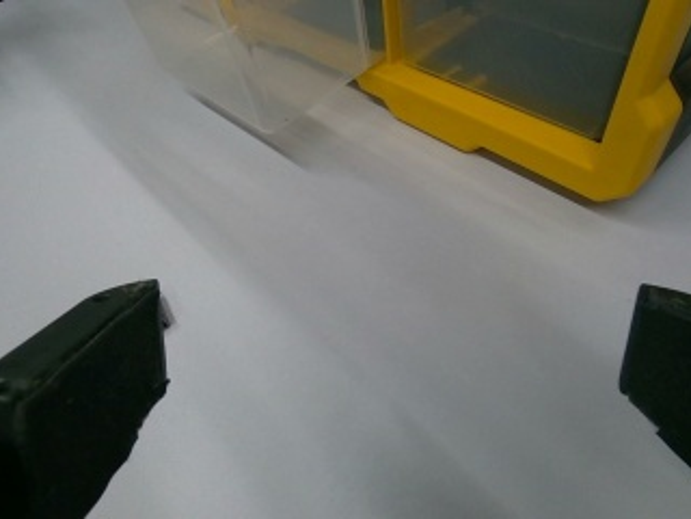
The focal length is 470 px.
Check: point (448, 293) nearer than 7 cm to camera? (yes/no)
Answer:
No
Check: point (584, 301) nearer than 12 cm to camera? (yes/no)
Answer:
No
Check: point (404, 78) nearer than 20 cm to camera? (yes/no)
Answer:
No
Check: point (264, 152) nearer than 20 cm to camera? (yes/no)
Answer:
No
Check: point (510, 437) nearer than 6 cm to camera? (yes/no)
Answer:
No
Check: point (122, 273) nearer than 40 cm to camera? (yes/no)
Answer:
Yes
